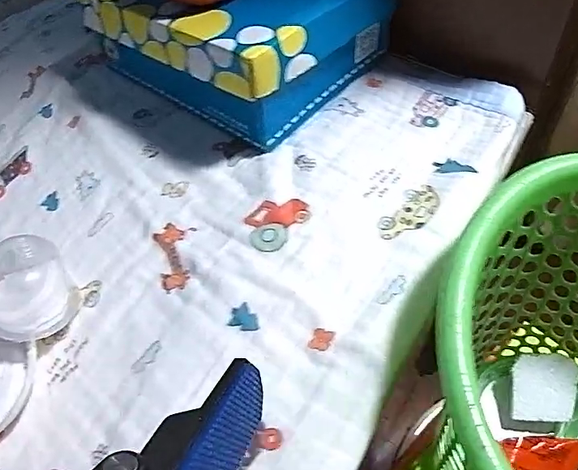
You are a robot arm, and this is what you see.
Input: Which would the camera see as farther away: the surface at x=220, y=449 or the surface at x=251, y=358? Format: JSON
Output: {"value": "surface at x=251, y=358"}
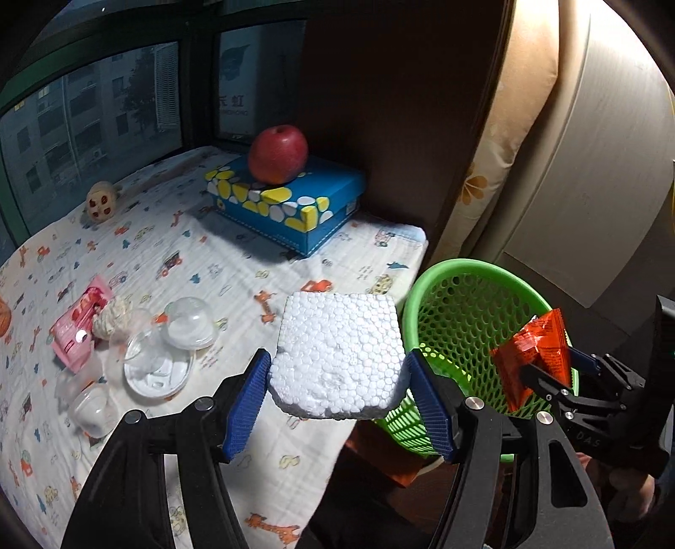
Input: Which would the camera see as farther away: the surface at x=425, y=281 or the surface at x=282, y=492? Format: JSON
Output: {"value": "surface at x=425, y=281"}
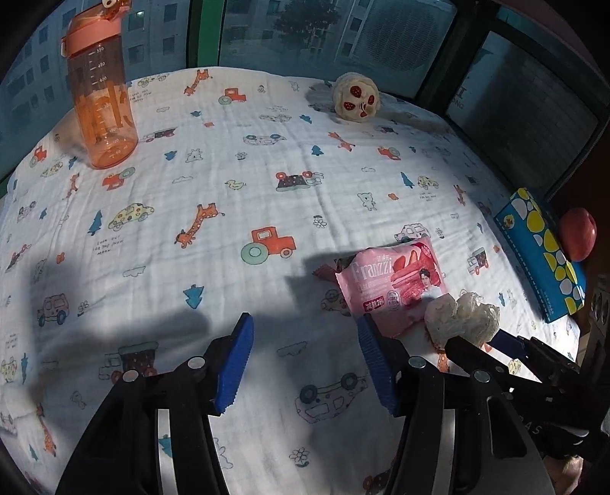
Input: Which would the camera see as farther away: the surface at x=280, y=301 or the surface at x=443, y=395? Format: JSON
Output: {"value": "surface at x=280, y=301"}
